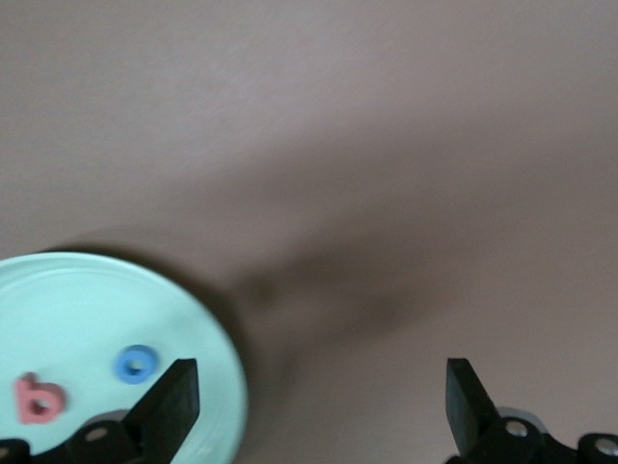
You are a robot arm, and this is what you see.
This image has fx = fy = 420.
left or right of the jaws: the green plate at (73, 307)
left
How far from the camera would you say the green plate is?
around 26 centimeters
